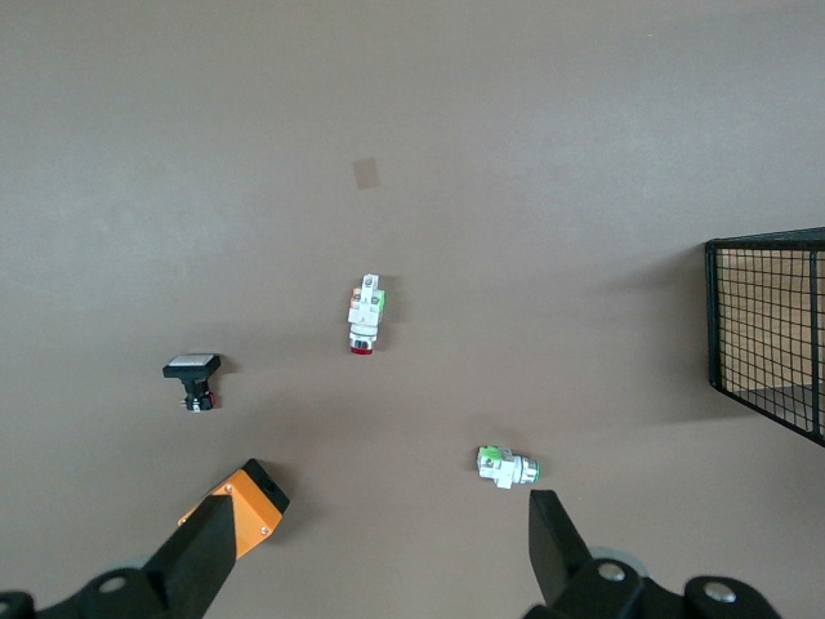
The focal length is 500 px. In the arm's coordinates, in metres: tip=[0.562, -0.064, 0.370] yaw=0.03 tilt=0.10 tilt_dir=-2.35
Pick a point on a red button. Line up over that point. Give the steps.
Red button: pixel (364, 316)
Spot straight below the gripper: (431, 318)
Error right in the image ≈ -0.067 m
Error up in the image ≈ 0.009 m
Image right, in the arm's axes = (cos(yaw), sin(yaw)) = (cos(0.03), sin(0.03)) = (1.000, 0.030)
Image up, in the arm's axes = (-sin(yaw), cos(yaw)) = (-0.030, 1.000)
Move = error right × image right + error up × image up = -0.067 × (1.000, 0.030) + 0.009 × (-0.030, 1.000) = (-0.067, 0.007) m
Target = tip + move = (0.562, -0.064) + (-0.067, 0.007) = (0.495, -0.057) m
Length of the move = √((-0.067)² + 0.007²) = 0.067 m
Lined up before the move (within 0.02 m)? 0.067 ≥ 0.02, so no
